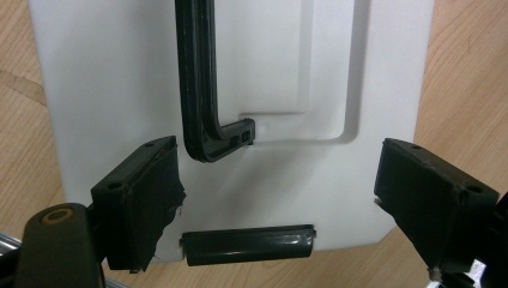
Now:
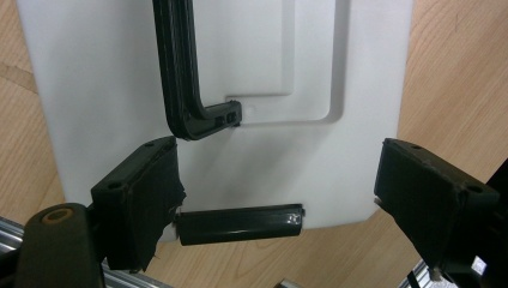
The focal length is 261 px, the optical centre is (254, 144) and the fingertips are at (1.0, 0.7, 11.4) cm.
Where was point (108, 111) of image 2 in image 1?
[118, 125]
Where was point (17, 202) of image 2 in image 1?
[16, 216]
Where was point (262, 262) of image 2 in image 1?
[268, 281]
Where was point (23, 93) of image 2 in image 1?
[30, 104]
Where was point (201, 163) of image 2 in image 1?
[212, 182]
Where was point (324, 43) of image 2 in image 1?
[341, 62]
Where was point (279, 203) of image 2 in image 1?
[290, 223]
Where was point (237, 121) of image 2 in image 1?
[251, 140]
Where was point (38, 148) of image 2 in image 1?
[42, 160]
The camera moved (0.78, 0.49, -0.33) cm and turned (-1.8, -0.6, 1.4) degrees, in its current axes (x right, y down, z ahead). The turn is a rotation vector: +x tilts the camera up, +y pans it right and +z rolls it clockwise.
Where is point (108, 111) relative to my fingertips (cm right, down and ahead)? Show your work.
Same point in image 1: (118, 125)
Lens distortion: small
Corrected for the turn = (118, 125) rotated by (1.8, 0.6, -1.4) degrees = (121, 120)
Parallax in x = 121 - 108 = 13 px
Pixels from centre = 121 - 254 = -133 px
Depth = (focal length * move right - pixels from centre * move ahead) / parallax = (261 * 0.78 - (-133) * (-0.33)) / 13 = (203.58 - 43.89) / 13 = 159.69 / 13 = 12.3 cm
Right of the camera = (x - centre x) * depth / focal length = (108 - 254) * 12.3 / 261 = -6.9 cm
Down from the camera = (y - centre y) * depth / focal length = (111 - 144) * 12.3 / 261 = -1.6 cm
Offset = (right, down, depth) - fingertips = (-6.9, -1.6, 12.3) - (1.0, 0.7, 11.4) = (-7.9, -2.3, 0.9) cm
Between the fingers? no
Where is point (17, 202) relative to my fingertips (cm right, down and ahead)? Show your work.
Same point in image 1: (16, 216)
Lens distortion: small
Corrected for the turn = (16, 216) rotated by (1.8, 0.6, -1.4) degrees = (25, 212)
Parallax in y = 212 - 202 = 10 px
Pixels from centre = 212 - 144 = 68 px
Depth = (focal length * move down - pixels from centre * move ahead) / parallax = (261 * 0.49 - 68 * (-0.33)) / 10 = (127.89 - (-22.44)) / 10 = 150.33 / 10 = 15.0 cm
Right of the camera: about -13.8 cm
Down from the camera: about 3.4 cm
Offset = (right, down, depth) - fingertips = (-13.8, 3.4, 15.0) - (1.0, 0.7, 11.4) = (-14.8, 2.7, 3.6) cm
Between the fingers? no
